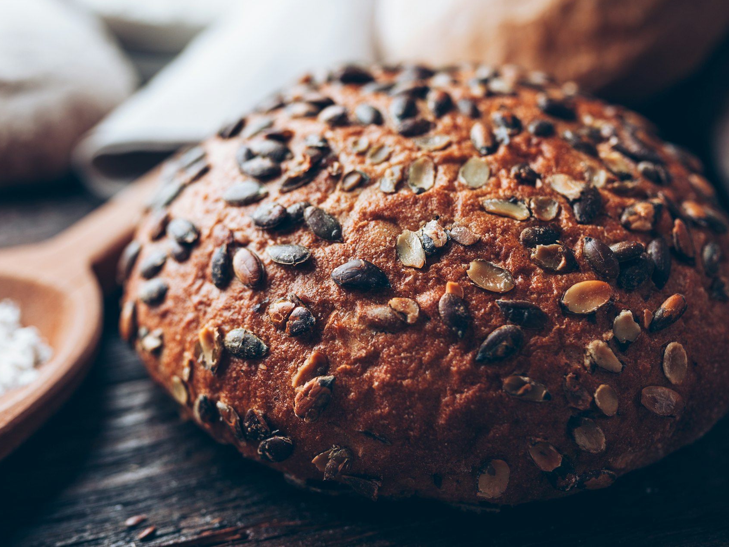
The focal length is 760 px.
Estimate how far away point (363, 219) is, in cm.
15.3
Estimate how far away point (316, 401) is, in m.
0.143
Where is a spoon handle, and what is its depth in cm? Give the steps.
Location: (105, 230)
Edges: (73, 263), (160, 167)
Apparent span = √((160 - 73)² + (263 - 167)²) = 130 px
Physical span ≈ 3.8 cm
Depth = focal length × physical span / apparent span = 760 × 3.8 / 130 = 22.2 cm
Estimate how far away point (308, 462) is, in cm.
14.9
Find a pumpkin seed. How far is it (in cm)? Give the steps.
Location: (360, 275)
Edges: (331, 272), (387, 279)
Apparent span = √((387 - 331)² + (279 - 272)²) = 56 px
Physical span ≈ 1.1 cm
Depth = focal length × physical span / apparent span = 760 × 1.1 / 56 = 14.9 cm
